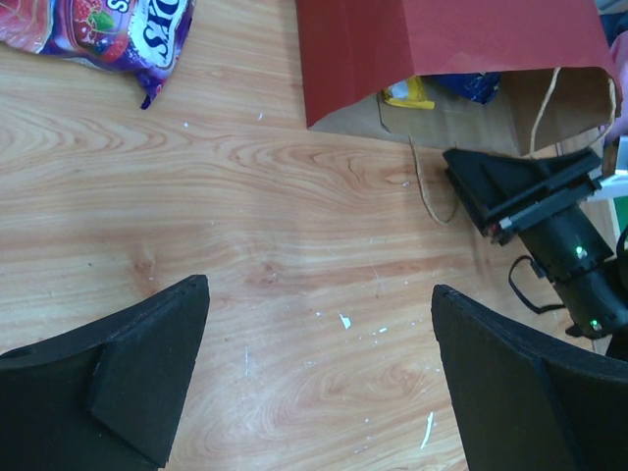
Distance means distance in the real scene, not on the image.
<question>How far is the spot at pixel (304, 199) located from the spot at pixel (560, 219)?</question>
<answer>22.4cm</answer>
<question>What's the z-distance of the spot at pixel (254, 427) from the camera?</question>
<answer>28.1cm</answer>
<question>Depth-wise, the spot at pixel (1, 137) or the spot at pixel (560, 219): which comes first?</question>
<answer>The spot at pixel (1, 137)</answer>
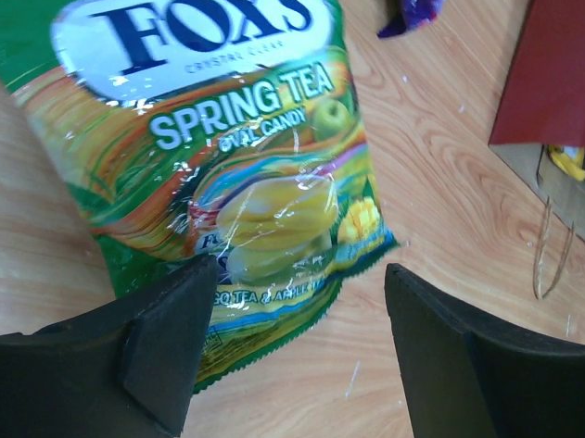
<question>How far is the spot at pixel (254, 373) located from the spot at pixel (553, 175)?</question>
<answer>35.0cm</answer>
<question>What's the z-distance of the spot at pixel (456, 57) from the camera?</question>
<answer>25.2cm</answer>
<question>Depth-wise, the spot at pixel (553, 181) or the spot at pixel (335, 177): which comes first?</question>
<answer>The spot at pixel (335, 177)</answer>
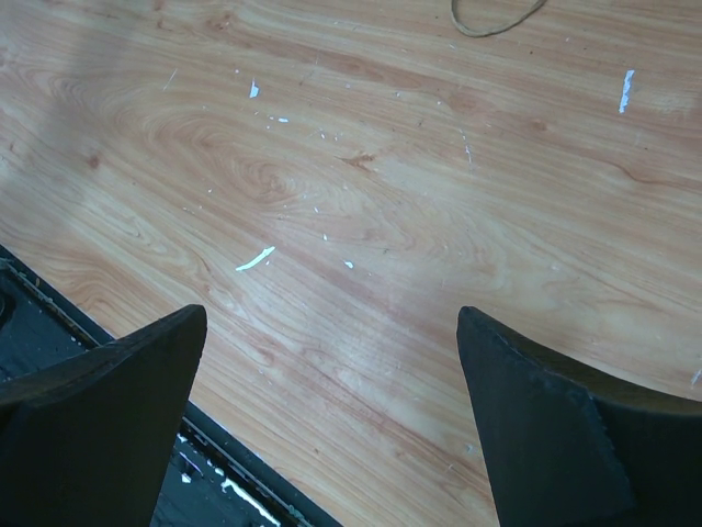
<question>How far is the spot at pixel (570, 31) located from the spot at pixel (222, 169)?</question>
<answer>25.3cm</answer>
<question>What's the z-distance of the spot at pixel (160, 205) from the camera?</question>
<answer>34.8cm</answer>
<question>Depth-wise, the spot at pixel (587, 147) or the spot at pixel (245, 413): which comes first?</question>
<answer>The spot at pixel (587, 147)</answer>
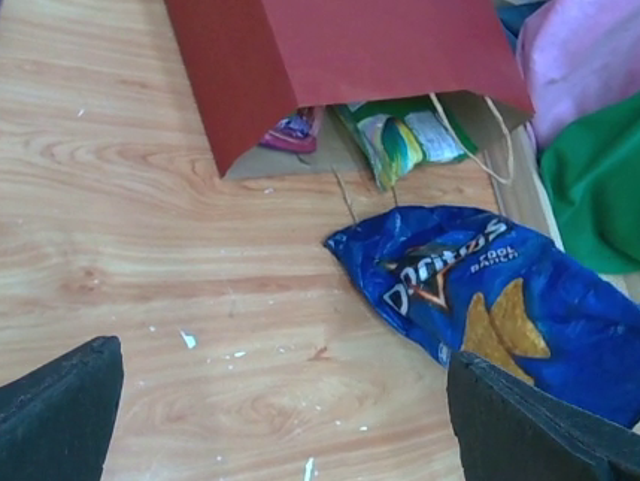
<question>How far is the spot at pixel (572, 111) located from the spot at pixel (588, 468)?</question>
<answer>69.3cm</answer>
<question>What's the z-distance of the spot at pixel (588, 468) from the camera?</question>
<answer>8.0cm</answer>
<question>Depth-wise, the spot at pixel (223, 463) or the spot at pixel (572, 111): which comes first?</question>
<answer>The spot at pixel (223, 463)</answer>
